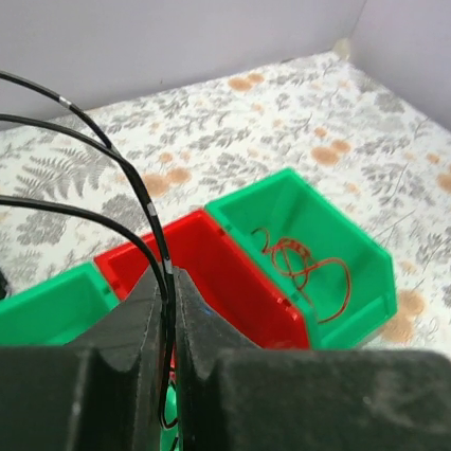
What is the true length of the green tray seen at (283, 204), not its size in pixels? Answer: 18.1 centimeters
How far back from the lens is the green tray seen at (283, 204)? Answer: 47.3 centimeters
